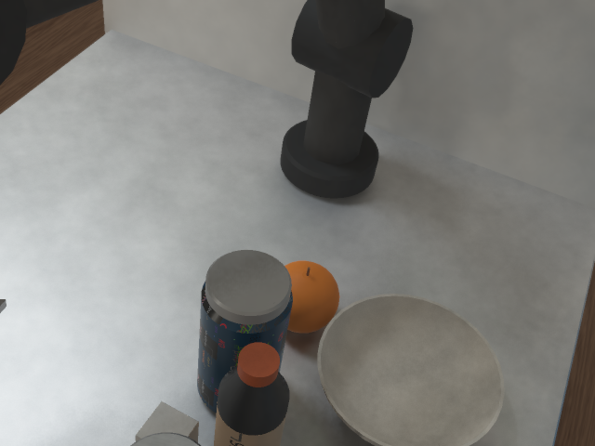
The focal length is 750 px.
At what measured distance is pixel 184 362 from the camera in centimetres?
70.4

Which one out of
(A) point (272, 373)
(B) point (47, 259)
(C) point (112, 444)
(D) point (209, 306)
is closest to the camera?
(A) point (272, 373)

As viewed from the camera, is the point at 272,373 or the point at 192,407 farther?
the point at 192,407

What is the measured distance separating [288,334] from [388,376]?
0.105 meters

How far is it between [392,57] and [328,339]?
30.2 cm

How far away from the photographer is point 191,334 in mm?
728

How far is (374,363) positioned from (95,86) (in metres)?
0.528

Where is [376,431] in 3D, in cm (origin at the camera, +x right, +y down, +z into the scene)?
(7.1, 18.5, 66.9)

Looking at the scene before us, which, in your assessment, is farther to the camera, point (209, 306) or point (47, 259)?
point (47, 259)

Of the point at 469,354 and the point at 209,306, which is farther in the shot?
the point at 469,354

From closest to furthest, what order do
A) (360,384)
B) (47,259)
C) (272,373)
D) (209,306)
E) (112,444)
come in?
(272,373) → (209,306) → (112,444) → (360,384) → (47,259)

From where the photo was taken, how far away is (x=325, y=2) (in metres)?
0.710

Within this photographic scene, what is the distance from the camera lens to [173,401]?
67.4 cm

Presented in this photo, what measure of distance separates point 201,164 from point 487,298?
365 millimetres

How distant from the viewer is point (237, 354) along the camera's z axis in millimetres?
594

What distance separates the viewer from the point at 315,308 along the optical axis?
2.305 ft

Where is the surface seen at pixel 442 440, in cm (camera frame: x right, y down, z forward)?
(12.8, 19.2, 66.3)

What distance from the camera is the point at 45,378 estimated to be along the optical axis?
0.675 metres

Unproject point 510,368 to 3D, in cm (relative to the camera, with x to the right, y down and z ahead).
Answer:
(21.1, 14.4, 74.5)

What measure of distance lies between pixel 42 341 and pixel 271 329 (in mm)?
251

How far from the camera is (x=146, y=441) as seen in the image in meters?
0.502

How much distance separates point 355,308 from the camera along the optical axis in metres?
0.719

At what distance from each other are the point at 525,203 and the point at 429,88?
18.4 centimetres
